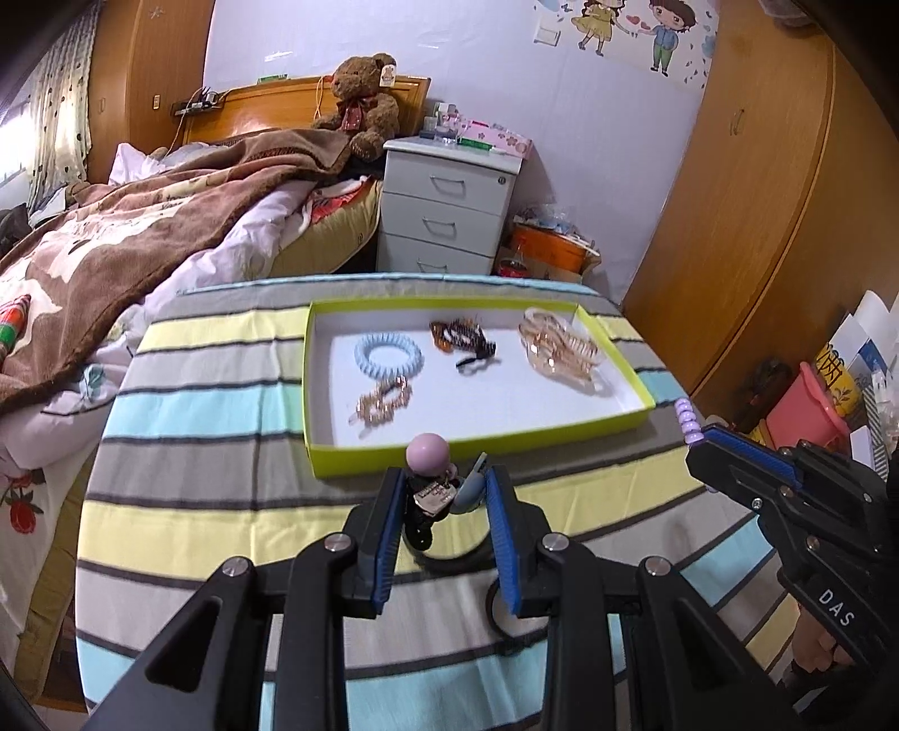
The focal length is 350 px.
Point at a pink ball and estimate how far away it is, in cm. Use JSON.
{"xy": [428, 456], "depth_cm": 11.0}
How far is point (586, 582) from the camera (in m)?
0.061
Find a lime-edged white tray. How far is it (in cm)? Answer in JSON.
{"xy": [618, 419], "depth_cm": 24.7}
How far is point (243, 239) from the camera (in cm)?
49.9
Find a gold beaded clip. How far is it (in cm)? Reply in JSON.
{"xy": [385, 401], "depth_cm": 24.9}
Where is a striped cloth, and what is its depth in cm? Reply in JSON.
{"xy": [224, 506], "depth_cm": 17.0}
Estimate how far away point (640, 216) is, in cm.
114.0
